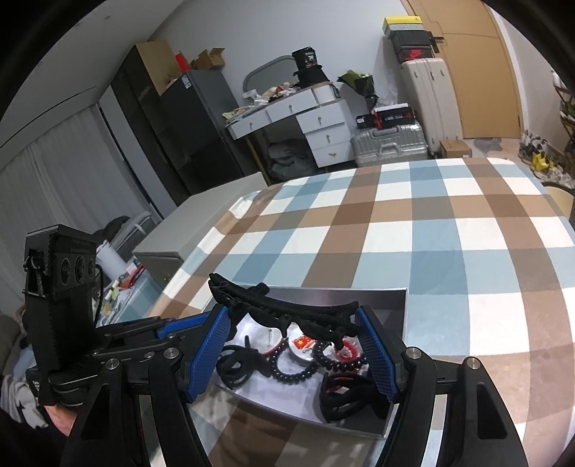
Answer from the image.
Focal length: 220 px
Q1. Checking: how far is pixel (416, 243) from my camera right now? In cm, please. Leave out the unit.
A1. 24.0

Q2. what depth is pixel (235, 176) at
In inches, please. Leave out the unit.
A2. 77.3

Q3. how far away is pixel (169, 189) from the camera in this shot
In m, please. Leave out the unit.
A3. 2.477

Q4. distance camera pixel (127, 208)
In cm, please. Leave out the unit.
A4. 253.6

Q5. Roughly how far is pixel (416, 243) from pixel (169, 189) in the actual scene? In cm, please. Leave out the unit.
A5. 294.9

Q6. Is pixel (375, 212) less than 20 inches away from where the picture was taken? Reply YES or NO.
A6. YES

